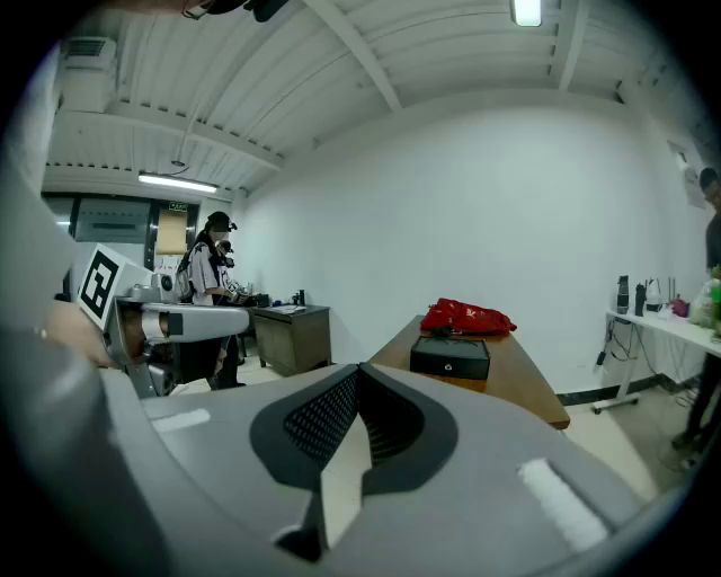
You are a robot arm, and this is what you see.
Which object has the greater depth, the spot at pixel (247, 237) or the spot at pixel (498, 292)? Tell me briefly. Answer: the spot at pixel (247, 237)
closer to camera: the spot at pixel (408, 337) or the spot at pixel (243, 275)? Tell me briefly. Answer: Going with the spot at pixel (408, 337).
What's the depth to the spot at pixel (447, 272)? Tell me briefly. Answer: Somewhere near 1152 mm.
